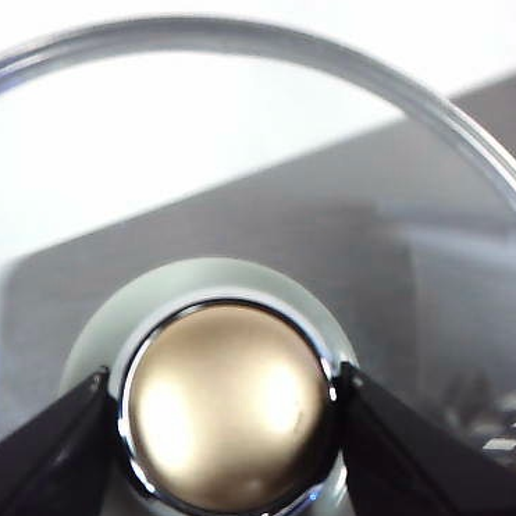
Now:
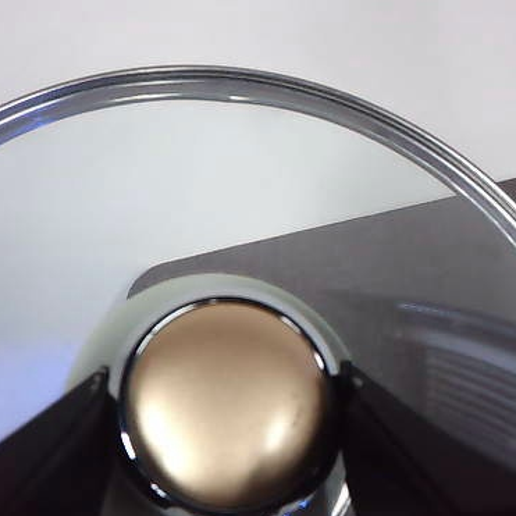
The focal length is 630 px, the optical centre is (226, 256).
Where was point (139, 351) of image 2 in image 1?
moved
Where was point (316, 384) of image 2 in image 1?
moved
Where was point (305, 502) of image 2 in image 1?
moved
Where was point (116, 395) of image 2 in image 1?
on the gripper
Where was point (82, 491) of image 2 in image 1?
on the gripper
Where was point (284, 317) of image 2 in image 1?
moved
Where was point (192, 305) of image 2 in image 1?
moved
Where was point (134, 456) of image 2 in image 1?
moved
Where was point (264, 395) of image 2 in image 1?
moved
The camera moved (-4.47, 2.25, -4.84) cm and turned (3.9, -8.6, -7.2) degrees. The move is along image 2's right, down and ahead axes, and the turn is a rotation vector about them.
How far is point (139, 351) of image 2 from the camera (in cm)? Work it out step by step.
In image 1: it moved, so can't triangulate
Depth ~ 11.9 cm
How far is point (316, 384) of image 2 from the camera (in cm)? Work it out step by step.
In image 1: it moved, so can't triangulate
Depth ~ 11.8 cm
